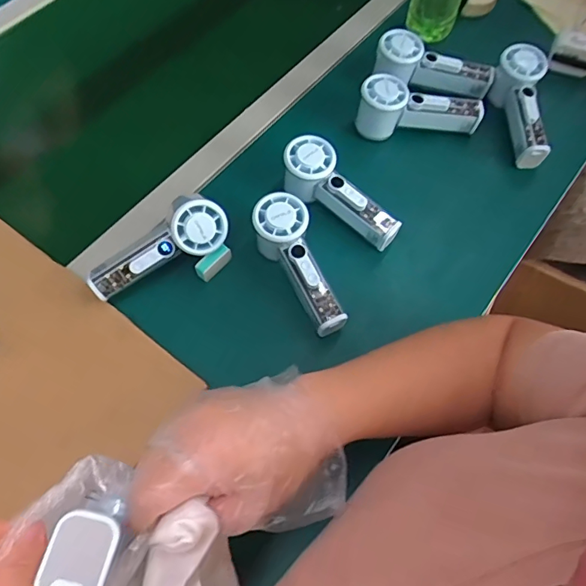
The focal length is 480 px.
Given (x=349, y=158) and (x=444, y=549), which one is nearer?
(x=444, y=549)

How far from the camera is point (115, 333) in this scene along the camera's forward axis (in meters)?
0.47

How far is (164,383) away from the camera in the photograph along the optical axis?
47.1 centimetres

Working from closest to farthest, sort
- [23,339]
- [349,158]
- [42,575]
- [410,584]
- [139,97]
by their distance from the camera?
[42,575]
[410,584]
[23,339]
[349,158]
[139,97]

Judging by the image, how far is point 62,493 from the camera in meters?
0.27

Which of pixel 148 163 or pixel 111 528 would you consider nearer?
pixel 111 528

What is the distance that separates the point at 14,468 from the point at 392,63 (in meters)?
0.60

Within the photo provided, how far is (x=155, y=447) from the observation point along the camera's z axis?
0.28m

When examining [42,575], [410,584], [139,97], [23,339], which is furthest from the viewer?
[139,97]

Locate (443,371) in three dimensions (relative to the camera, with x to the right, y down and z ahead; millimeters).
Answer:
(115, 60, 371)

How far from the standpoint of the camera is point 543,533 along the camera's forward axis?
0.769 ft

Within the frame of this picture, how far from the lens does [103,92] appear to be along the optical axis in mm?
1232

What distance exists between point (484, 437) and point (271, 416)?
0.15 m

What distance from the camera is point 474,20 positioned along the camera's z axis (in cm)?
73.4

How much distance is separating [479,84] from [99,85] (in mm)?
961

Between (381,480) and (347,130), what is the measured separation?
0.45 m

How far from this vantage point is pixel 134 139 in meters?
1.36

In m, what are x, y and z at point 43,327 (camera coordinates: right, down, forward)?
(-0.237, 0.033, 0.458)

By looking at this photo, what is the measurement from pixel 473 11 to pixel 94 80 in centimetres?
89.7

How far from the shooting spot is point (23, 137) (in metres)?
1.23

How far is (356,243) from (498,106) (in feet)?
1.01

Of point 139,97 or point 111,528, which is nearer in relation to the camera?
point 111,528

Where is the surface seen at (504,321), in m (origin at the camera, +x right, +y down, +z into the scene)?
(0.180, 0.024, 0.411)
